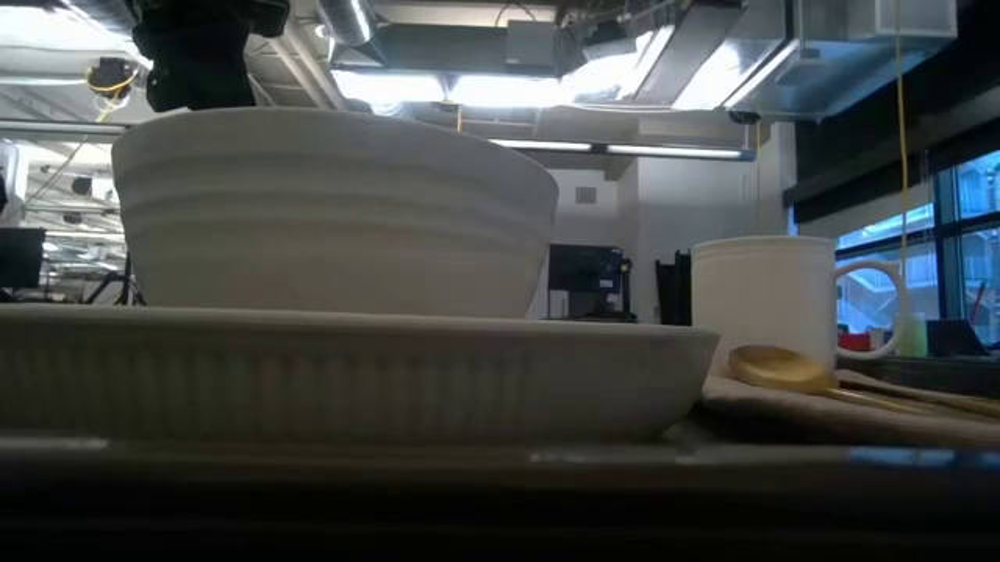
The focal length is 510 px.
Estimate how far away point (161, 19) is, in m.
0.359
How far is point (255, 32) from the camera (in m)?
0.422
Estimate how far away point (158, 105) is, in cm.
41.4
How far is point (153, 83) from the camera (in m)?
0.401
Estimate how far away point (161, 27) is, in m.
0.367
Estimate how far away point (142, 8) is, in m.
0.336
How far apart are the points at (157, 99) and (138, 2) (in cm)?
8.9
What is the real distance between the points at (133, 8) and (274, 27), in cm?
10.1
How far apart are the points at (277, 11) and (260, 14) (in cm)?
1.4
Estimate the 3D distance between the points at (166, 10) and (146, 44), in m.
0.042
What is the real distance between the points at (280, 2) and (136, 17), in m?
0.097
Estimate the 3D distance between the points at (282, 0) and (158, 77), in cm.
12.0
